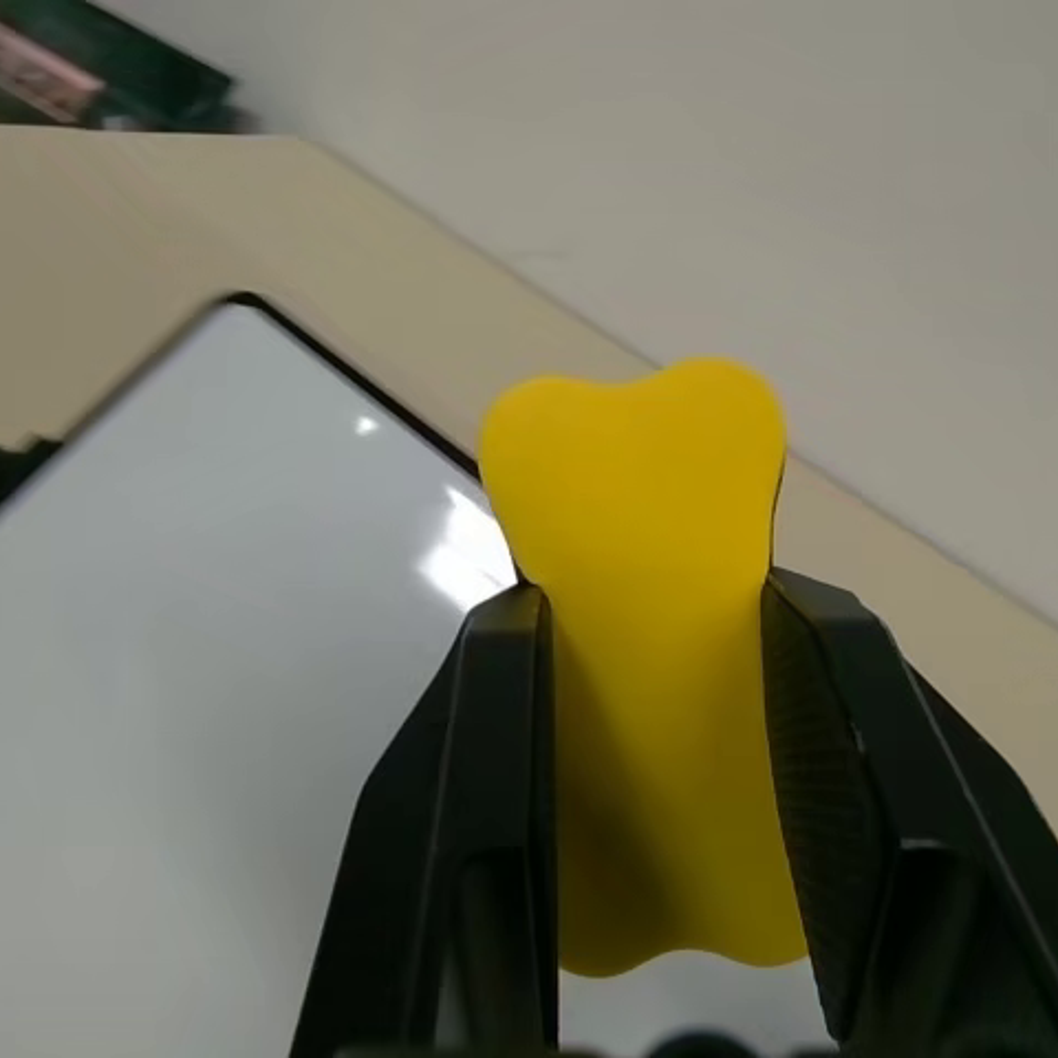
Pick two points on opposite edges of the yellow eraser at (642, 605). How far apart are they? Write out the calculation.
Physical size ≈ 6.6 cm
Edges: (628, 384), (664, 951)
Size in pixels = √((664 − 628)² + (951 − 384)²) = 568 px
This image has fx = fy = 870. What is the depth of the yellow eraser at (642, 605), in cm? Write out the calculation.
Depth = focal length × physical size / size in pixels = 870 × 6.6 / 568 = 10.1 cm
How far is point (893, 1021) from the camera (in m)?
0.069
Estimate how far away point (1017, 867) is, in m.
0.060
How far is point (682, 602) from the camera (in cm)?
9.6
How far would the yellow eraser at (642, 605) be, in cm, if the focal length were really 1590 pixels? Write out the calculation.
Depth = focal length × physical size / size in pixels = 1590 × 6.6 / 568 = 18.5 cm
